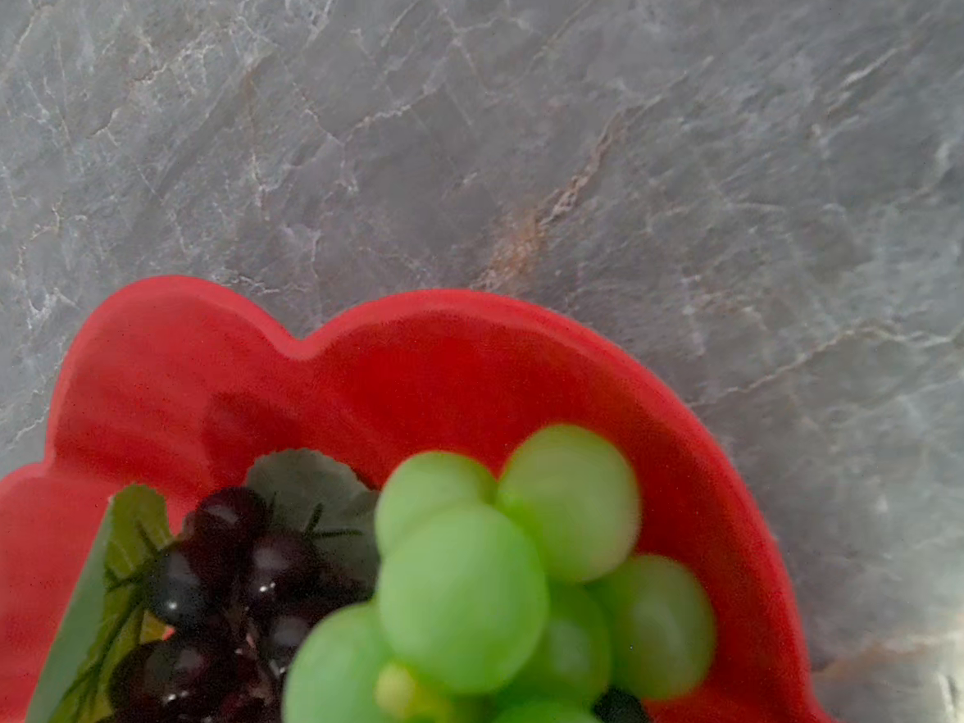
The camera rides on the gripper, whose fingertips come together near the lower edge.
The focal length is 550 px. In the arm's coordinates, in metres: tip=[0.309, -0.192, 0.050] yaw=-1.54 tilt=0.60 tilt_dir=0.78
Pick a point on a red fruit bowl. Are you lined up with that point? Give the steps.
Red fruit bowl: pixel (191, 390)
Going straight down, the gripper lands at: (561, 598)
Gap right in the image ~ -0.078 m
Gap up in the image ~ 0.047 m
Image right, in the arm's axes = (cos(yaw), sin(yaw)) = (cos(-1.54), sin(-1.54)) = (0.031, -1.000)
Image up, in the arm's axes = (-sin(yaw), cos(yaw)) = (1.000, 0.031)
Move = gap right * image right + gap up * image up = -0.078 * (0.031, -1.000) + 0.047 * (1.000, 0.031) = (0.045, 0.079) m
Target = tip + move = (0.309, -0.192) + (0.045, 0.079) = (0.354, -0.113) m
Distance to move = sqrt(0.045**2 + 0.079**2) = 0.091 m
Lined up (within 0.02 m)? 0.091 >= 0.02, so no
